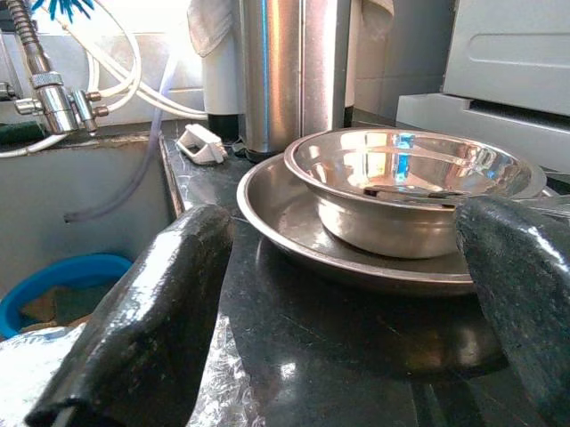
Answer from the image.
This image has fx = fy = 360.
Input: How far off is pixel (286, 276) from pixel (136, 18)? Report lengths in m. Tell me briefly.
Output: roughly 0.465 m
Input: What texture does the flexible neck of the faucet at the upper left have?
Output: It has a ribbed texture, with rings running along it.
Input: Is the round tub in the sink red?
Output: No, it's blue.
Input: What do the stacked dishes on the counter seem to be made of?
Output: They seem to be made of shiny stainless steel.
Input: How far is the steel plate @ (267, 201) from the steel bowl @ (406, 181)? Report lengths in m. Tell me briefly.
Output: They're about 0.101 m apart.
